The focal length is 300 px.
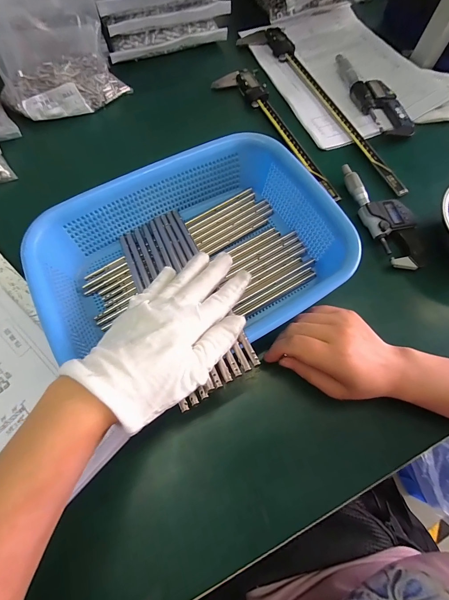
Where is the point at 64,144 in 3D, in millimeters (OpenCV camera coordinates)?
(-233, -226, 428)

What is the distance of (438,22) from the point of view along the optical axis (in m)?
0.399

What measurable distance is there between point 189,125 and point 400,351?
427 mm

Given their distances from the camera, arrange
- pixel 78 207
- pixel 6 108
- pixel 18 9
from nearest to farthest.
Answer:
pixel 78 207, pixel 18 9, pixel 6 108

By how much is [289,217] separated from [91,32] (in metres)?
0.348

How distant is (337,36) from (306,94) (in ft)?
0.493

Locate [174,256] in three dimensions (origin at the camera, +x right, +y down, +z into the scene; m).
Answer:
(-0.052, -0.045, 0.309)

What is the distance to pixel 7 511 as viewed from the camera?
0.158 m

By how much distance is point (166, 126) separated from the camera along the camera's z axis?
17.91 inches

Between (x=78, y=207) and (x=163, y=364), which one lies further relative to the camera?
(x=78, y=207)

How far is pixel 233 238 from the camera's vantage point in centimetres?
35.0

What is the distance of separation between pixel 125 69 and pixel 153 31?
69 mm

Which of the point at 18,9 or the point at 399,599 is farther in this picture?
the point at 18,9

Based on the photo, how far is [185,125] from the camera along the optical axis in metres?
0.455

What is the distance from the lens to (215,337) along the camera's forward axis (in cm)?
21.8

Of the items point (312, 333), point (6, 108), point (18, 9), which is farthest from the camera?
point (6, 108)

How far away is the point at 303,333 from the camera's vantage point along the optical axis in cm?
26.0

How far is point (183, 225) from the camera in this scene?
341 millimetres

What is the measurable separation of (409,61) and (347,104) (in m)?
0.123

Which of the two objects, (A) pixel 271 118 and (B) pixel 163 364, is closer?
(B) pixel 163 364

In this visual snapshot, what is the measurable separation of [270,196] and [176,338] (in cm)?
23.8

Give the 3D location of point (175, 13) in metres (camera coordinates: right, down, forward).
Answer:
(-0.073, -0.431, 0.438)

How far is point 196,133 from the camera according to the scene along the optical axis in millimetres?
453
